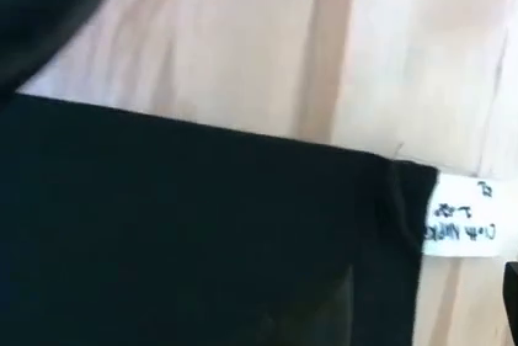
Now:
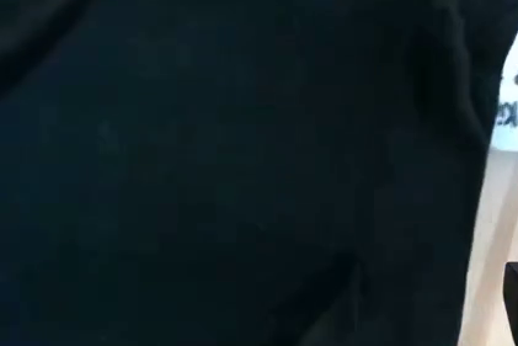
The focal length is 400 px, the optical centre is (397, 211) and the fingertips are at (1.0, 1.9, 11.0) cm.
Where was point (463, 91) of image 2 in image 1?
[402, 221]
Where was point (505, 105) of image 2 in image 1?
[428, 227]
